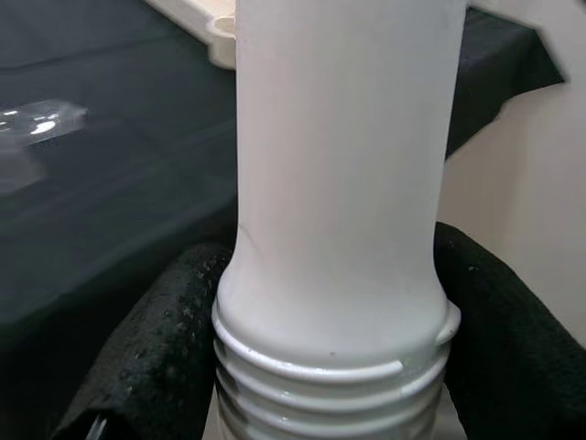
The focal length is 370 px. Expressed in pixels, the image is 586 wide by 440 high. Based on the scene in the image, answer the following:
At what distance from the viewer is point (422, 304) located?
66mm

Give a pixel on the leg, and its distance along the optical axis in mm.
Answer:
(340, 183), 58 mm

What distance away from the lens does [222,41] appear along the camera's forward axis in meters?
0.381

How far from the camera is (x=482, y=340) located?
6.5 centimetres

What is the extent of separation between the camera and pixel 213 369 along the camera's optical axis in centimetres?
7.0

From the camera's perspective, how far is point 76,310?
20.0 cm

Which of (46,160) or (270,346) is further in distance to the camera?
(46,160)

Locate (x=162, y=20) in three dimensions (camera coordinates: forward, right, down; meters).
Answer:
(0.440, -0.157, -0.233)

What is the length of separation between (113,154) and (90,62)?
15.2 centimetres

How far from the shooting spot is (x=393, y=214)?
0.061 m

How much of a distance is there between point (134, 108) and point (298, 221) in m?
0.305

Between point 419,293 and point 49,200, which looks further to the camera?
point 49,200

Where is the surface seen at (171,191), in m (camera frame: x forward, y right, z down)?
(0.255, -0.084, -0.018)

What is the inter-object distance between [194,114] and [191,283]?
275 mm

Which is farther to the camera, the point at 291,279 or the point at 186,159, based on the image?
the point at 186,159

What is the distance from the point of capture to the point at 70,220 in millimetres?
232

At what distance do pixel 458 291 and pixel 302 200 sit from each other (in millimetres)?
38

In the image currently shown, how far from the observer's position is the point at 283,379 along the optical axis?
61mm
